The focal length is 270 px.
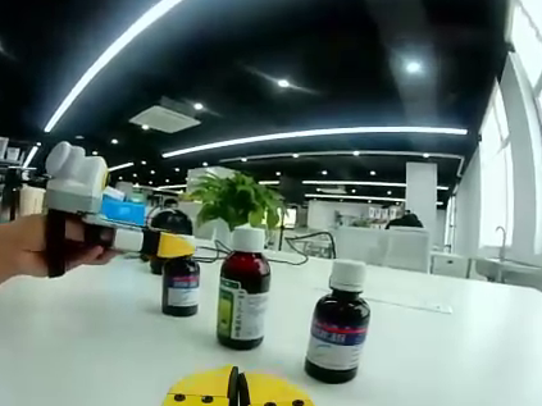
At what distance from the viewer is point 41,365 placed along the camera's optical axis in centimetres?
12.2

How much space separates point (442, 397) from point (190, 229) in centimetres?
51.9

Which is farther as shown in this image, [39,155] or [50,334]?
[39,155]

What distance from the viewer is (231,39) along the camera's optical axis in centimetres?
252.2

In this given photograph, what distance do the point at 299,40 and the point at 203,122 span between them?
2.42m

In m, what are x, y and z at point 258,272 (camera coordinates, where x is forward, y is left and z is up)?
(0.237, 0.011, -0.062)

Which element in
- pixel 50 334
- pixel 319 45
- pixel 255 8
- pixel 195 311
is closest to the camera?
pixel 50 334

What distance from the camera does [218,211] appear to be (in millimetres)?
975

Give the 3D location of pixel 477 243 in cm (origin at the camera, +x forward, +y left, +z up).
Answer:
(330.2, -324.0, -49.8)

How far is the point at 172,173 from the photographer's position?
17.909 ft

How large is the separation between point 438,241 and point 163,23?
640.1cm

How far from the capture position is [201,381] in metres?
0.08

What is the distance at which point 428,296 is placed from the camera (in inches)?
20.34

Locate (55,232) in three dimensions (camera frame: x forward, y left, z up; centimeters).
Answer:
(21.1, 21.7, -2.2)

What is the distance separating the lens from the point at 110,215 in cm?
68.3

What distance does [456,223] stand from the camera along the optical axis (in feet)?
15.86

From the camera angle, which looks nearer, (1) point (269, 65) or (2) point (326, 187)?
(1) point (269, 65)

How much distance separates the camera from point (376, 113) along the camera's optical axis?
3587mm

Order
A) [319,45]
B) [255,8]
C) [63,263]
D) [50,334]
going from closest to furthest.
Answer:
[50,334] → [63,263] → [255,8] → [319,45]

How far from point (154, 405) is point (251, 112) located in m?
4.21

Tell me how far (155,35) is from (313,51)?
5.632ft

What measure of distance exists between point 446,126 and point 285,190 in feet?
10.27

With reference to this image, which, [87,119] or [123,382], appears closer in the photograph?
[123,382]
